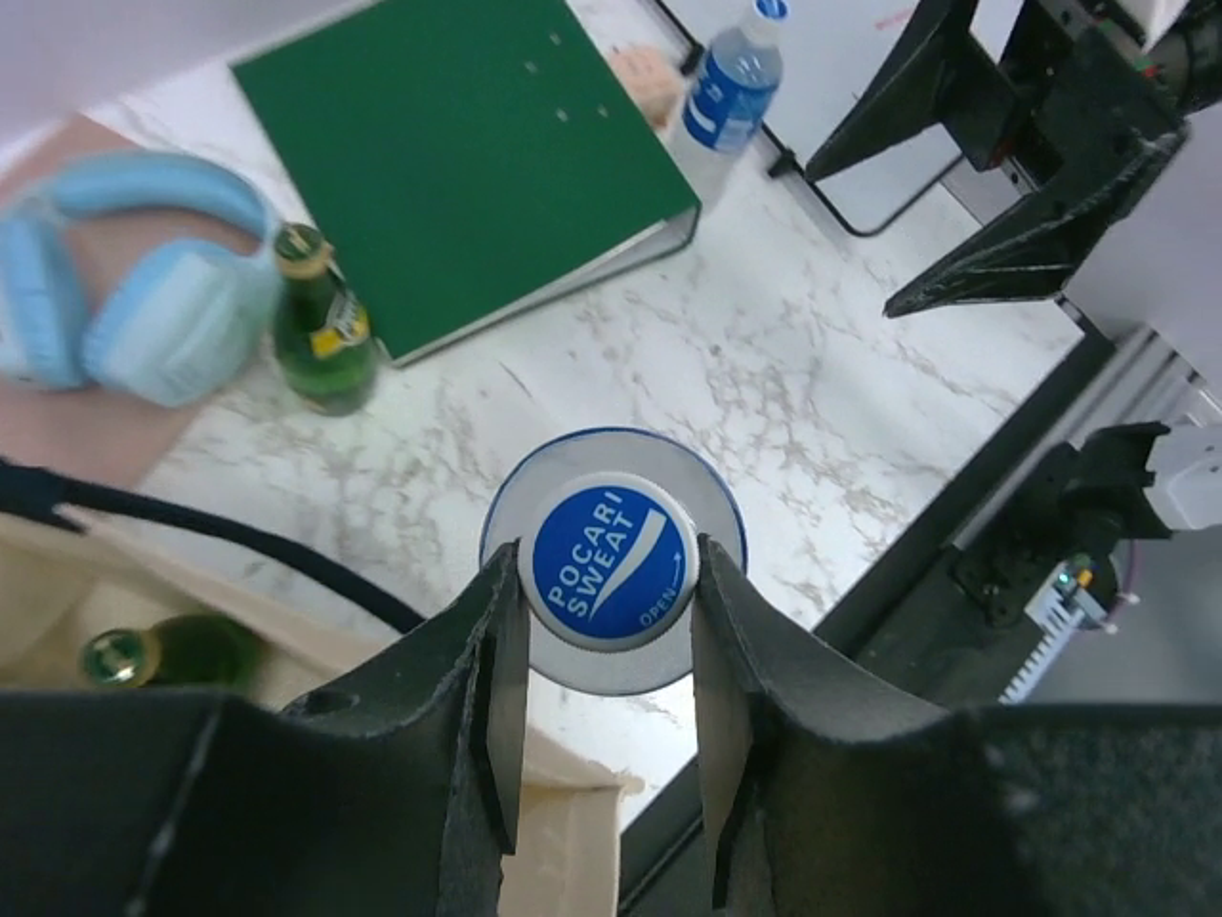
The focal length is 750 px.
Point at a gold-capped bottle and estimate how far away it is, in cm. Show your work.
Pixel: (319, 329)
Edge pixels: (274, 330), (361, 306)
Apparent size = √((361 − 274)² + (330 − 306)²) = 90 px
Actual size ≈ 5.5 cm
Distance from the camera = focal length × actual size ÷ apparent size = 750 × 5.5 ÷ 90 = 45.8 cm
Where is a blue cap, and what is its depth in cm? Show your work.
Pixel: (608, 562)
Edge pixels: (538, 517), (682, 608)
Apparent size = √((682 − 538)² + (608 − 517)²) = 170 px
Actual size ≈ 3.0 cm
Distance from the camera = focal length × actual size ÷ apparent size = 750 × 3.0 ÷ 170 = 13.2 cm
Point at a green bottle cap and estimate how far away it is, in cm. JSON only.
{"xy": [121, 658], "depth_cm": 32.3}
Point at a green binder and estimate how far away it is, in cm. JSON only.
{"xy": [482, 172], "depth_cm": 61.6}
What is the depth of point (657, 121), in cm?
70.4
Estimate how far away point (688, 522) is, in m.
0.132
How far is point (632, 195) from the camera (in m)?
0.614
